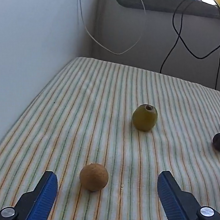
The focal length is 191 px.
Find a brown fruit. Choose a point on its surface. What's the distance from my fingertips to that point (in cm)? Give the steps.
Where the fingertips would meet: pixel (107, 173), depth ≈ 13.1 cm
Brown fruit: pixel (93, 177), depth ≈ 15.4 cm
Ahead = object depth − fingertip depth = 15.4 − 13.1 = 2.3 cm
Right of the fingertips ≈ -1.1 cm
Down from the fingertips ≈ 1.0 cm
Straight-line distance = √(ahead² + right² + down²) = √(2.3² + (-1.1)² + 1.0²) = 2.7 cm
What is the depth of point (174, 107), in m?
0.297
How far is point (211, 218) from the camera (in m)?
0.066
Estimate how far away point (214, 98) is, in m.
0.347
